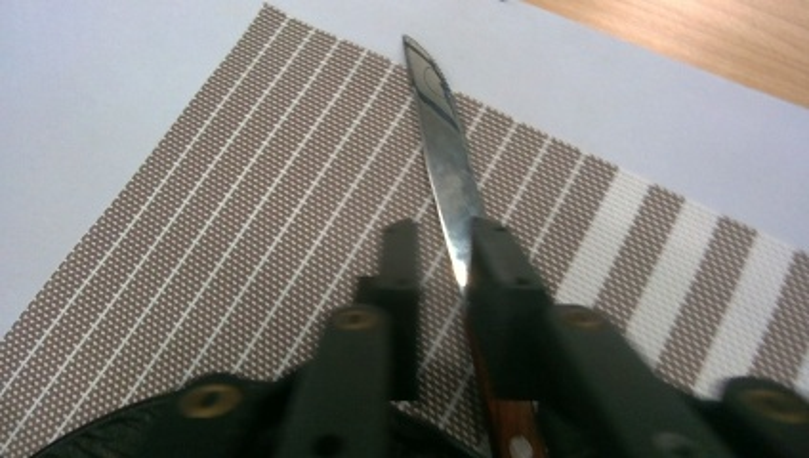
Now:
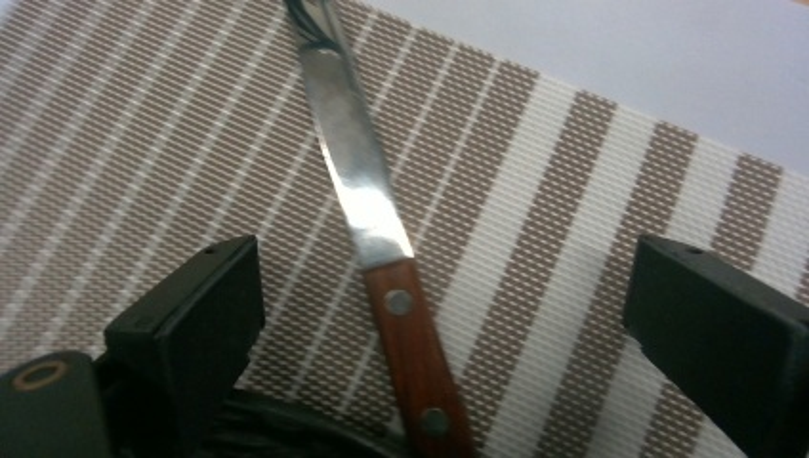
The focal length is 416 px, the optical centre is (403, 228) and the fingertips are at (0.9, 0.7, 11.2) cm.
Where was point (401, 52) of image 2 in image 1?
[504, 141]
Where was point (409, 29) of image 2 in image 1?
[511, 123]
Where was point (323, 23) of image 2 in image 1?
[446, 108]
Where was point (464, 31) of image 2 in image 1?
[556, 127]
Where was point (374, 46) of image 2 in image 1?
[482, 135]
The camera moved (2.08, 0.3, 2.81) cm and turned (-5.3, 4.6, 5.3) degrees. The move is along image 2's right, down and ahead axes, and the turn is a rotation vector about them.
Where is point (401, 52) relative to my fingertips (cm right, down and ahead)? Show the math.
In image 1: (504, 141)
Lens distortion: small
Without the rotation = (504, 141) rotated by (5.3, -4.6, -5.3) degrees = (461, 94)
Parallax in x = 461 − 401 = 60 px
Pixels from centre = 461 − 403 = 58 px
Depth = (focal length × move right − pixels from centre × move ahead) ÷ parallax = (416 × 2.08 − 58 × 2.81) ÷ 60 = (865.28 − 162.98) ÷ 60 = 702.3 ÷ 60 = 11.7 cm
Right of the camera = (x − centre x) × depth ÷ focal length = (401 − 403) × 11.7 ÷ 416 = -0.1 cm
Down from the camera = (y − centre y) × depth ÷ focal length = (52 − 228) × 11.7 ÷ 416 = -4.9 cm
Offset = (right, down, depth) − fingertips = (-0.1, -4.9, 11.7) − (0.9, 0.7, 11.2) = (-1.0, -5.6, 0.5) cm
Would closing now pinch that exact spot? no
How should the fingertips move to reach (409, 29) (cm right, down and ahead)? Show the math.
In image 1: (511, 123)
Lens distortion: small
Without the rotation = (511, 123) rotated by (5.3, -4.6, -5.3) degrees = (467, 75)
Parallax in x = 467 − 409 = 58 px
Pixels from centre = 467 − 403 = 64 px
Depth = (focal length × move right − pixels from centre × move ahead) ÷ parallax = (416 × 2.08 − 64 × 2.81) ÷ 58 = (865.28 − 179.84) ÷ 58 = 685.44 ÷ 58 = 11.8 cm
Right of the camera = (x − centre x) × depth ÷ focal length = (409 − 403) × 11.8 ÷ 416 = 0.2 cm
Down from the camera = (y − centre y) × depth ÷ focal length = (29 − 228) × 11.8 ÷ 416 = -5.6 cm
Offset = (right, down, depth) − fingertips = (0.2, -5.6, 11.8) − (0.9, 0.7, 11.2) = (-0.7, -6.3, 0.6) cm
Would closing now pinch that exact spot? no
